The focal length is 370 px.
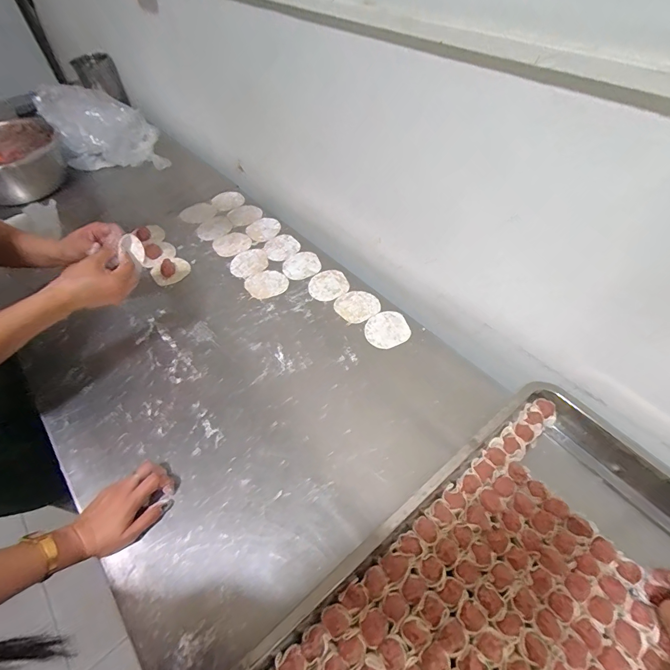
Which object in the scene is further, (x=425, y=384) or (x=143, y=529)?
(x=425, y=384)

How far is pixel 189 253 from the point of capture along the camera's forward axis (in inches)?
33.65

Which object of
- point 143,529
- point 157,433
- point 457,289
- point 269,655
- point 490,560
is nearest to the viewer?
point 269,655

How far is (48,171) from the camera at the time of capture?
103.3 centimetres

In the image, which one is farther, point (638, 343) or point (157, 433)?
point (157, 433)

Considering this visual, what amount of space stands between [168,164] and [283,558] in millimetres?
1112

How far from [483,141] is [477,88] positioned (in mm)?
91

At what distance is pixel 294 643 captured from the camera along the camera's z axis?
0.408 metres

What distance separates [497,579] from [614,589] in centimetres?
12.9

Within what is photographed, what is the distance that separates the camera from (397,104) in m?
0.648

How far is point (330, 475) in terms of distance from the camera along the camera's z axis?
0.543 meters

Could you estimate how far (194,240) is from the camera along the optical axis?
2.876 ft

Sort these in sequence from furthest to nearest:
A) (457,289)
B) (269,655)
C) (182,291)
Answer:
(182,291) > (457,289) > (269,655)

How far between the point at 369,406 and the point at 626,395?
0.361 m

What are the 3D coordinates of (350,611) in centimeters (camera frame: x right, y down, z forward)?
(1.7, 31.1, 41.8)

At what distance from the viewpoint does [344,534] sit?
1.617 ft

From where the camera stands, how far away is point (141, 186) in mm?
1126

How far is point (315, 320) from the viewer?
2.367 feet

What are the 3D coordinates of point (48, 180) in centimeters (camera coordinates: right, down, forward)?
(-83.2, -44.8, 107.7)

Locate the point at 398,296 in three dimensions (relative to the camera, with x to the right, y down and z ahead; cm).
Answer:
(12.6, -7.7, 74.0)

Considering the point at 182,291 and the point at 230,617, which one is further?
the point at 182,291

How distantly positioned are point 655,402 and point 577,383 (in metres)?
0.097

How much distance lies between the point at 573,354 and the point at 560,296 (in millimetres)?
90
